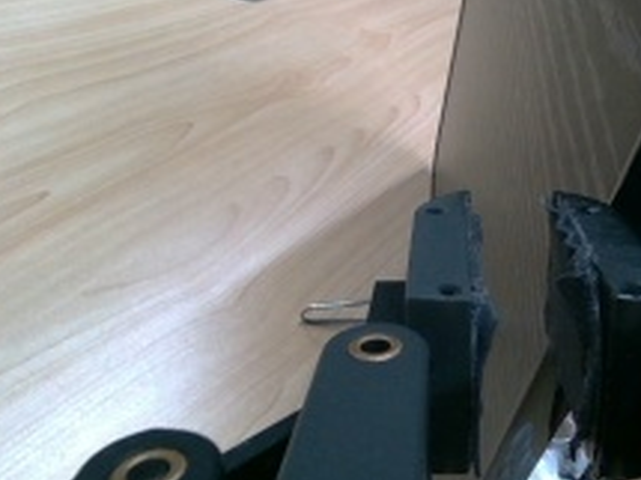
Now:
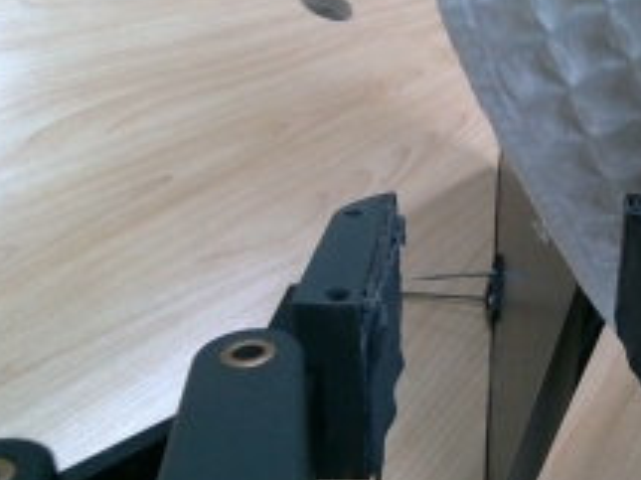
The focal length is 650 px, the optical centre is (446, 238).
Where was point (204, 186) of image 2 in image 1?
[89, 203]
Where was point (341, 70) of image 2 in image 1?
[256, 59]
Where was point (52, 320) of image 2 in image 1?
out of view
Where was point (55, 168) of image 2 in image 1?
out of view
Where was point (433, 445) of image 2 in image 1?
out of view
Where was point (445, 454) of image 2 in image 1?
out of view
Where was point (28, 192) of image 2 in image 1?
out of view
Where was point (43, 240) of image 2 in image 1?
out of view
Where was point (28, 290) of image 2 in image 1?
out of view
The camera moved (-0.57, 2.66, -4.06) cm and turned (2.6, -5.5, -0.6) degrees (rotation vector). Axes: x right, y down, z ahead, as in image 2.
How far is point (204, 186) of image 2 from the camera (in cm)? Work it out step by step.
In image 1: (89, 203)
Lens distortion: small
Without the rotation = (89, 203) rotated by (-2.6, 5.5, 0.6) degrees = (167, 230)
Parallax in y = 230 − 186 = 44 px
Pixels from centre = 230 − 238 = -8 px
Depth = (focal length × move down − pixels from centre × move ahead) ÷ parallax = (650 × 2.66 − (-8) × (-4.06)) ÷ 44 = (1729 − 32.48) ÷ 44 = 1696.52 ÷ 44 = 38.6 cm
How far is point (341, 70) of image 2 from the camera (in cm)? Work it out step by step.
In image 1: (256, 59)
Lens distortion: small
Without the rotation = (256, 59) rotated by (-2.6, 5.5, 0.6) degrees = (325, 92)
Parallax in y = 92 − 70 = 22 px
Pixels from centre = 92 − 238 = -146 px
Depth = (focal length × move down − pixels from centre × move ahead) ÷ parallax = (650 × 2.66 − (-146) × (-4.06)) ÷ 22 = (1729 − 592.76) ÷ 22 = 1136.24 ÷ 22 = 51.6 cm
